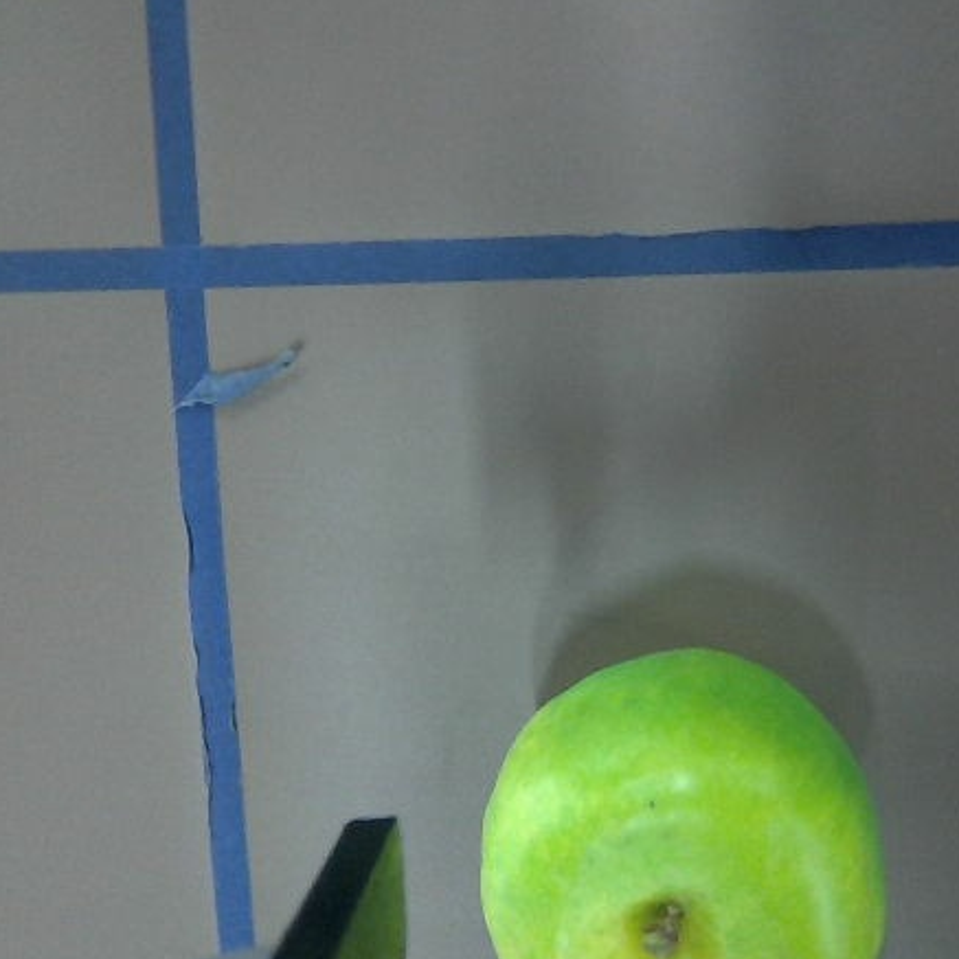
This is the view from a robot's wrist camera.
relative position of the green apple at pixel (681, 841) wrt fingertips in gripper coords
Left: 0.3 centimeters / down: 1.4 centimeters / forward: 2.5 centimeters.
